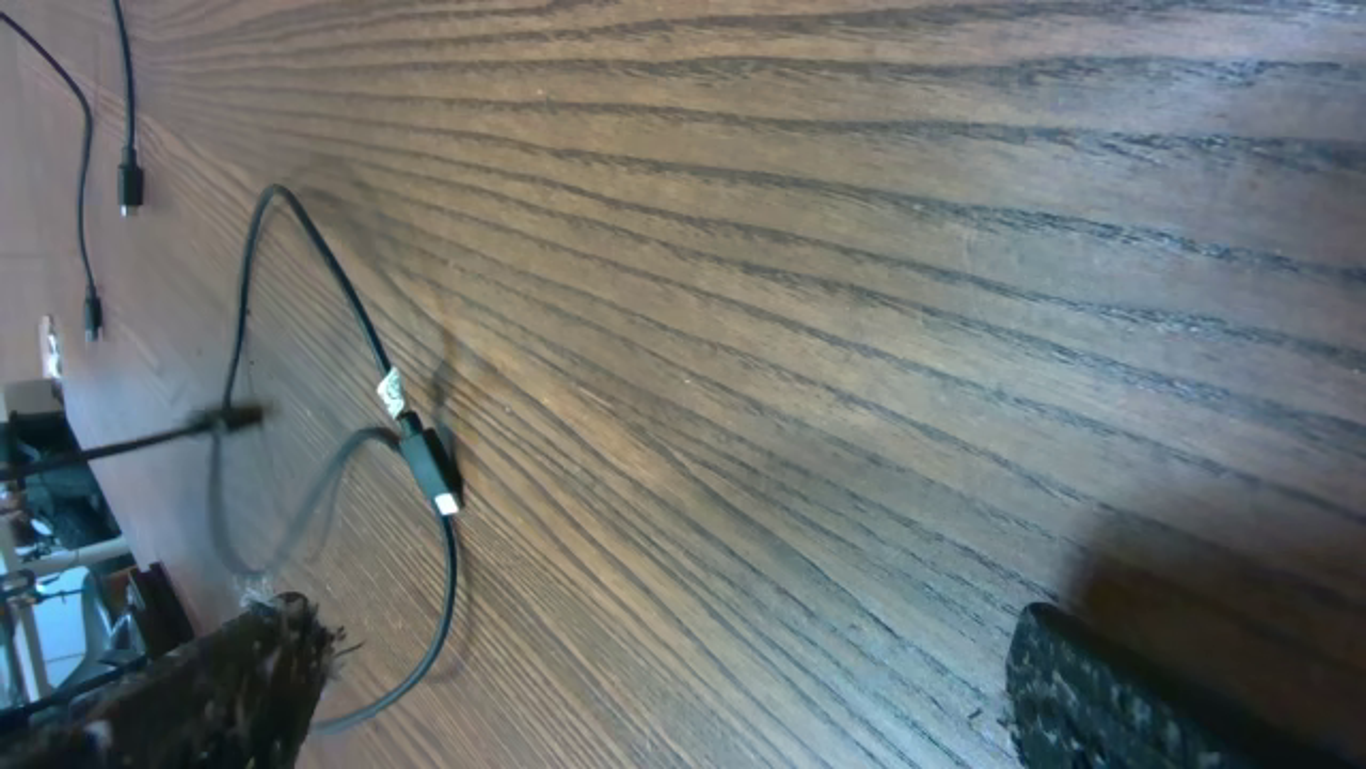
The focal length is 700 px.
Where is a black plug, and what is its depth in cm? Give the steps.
Position in the image: (434, 468)
Edge pixels: (404, 413), (456, 511)
Apparent size = √((456 - 404)² + (511 - 413)²) = 111 px
Physical size ≈ 3.5 cm
Depth = focal length × physical size / apparent size = 700 × 3.5 / 111 = 22.1 cm
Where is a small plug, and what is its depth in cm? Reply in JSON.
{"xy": [131, 171], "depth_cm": 42.8}
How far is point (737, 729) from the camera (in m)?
0.15
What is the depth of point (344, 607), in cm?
29.6
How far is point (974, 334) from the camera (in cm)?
10.6
